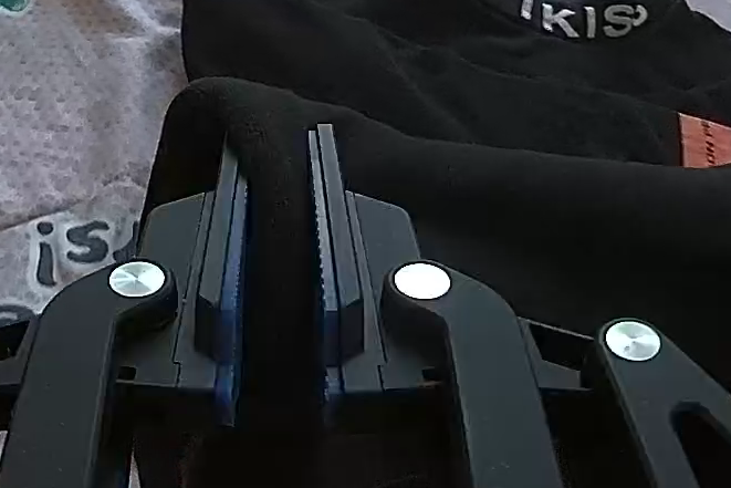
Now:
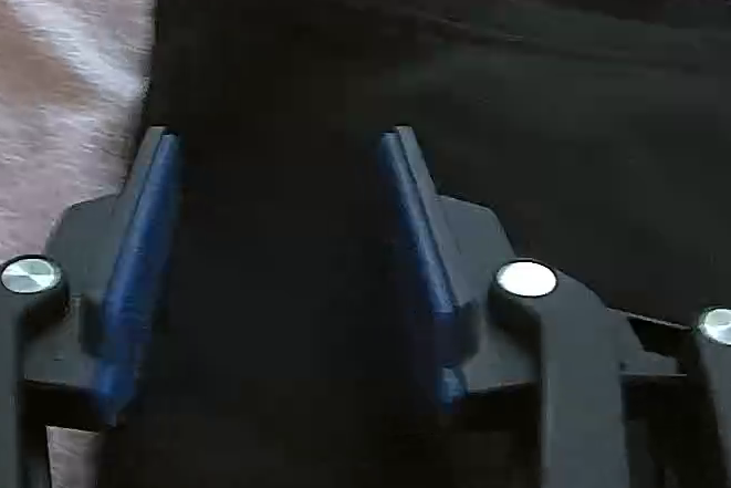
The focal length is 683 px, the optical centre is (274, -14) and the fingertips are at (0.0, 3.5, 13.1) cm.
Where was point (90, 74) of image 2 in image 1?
[137, 17]
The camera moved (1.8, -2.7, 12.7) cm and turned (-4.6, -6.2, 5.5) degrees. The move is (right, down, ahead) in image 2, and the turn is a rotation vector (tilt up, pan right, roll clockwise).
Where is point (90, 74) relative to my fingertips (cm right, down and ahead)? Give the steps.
Same point in image 1: (137, 17)
Lens distortion: small
Corrected for the turn = (137, 17) rotated by (4.6, 6.2, -5.5) degrees = (213, -29)
Parallax in x = 213 - 90 = 123 px
Pixels from centre = 213 - 274 = -61 px
Depth = (focal length * move right - pixels from centre * move ahead) / parallax = (683 * 1.8 - (-61) * 12.7) / 123 = (1229.4 - (-774.7)) / 123 = 2004.1 / 123 = 16.3 cm
Right of the camera = (x - centre x) * depth / focal length = (90 - 274) * 16.3 / 683 = -4.4 cm
Down from the camera = (y - centre y) * depth / focal length = (74 - (-14)) * 16.3 / 683 = 2.1 cm
Offset = (right, down, depth) - fingertips = (-4.4, 2.1, 16.3) - (0.0, 3.5, 13.1) = (-4.4, -1.4, 3.2) cm
Between the fingers? no
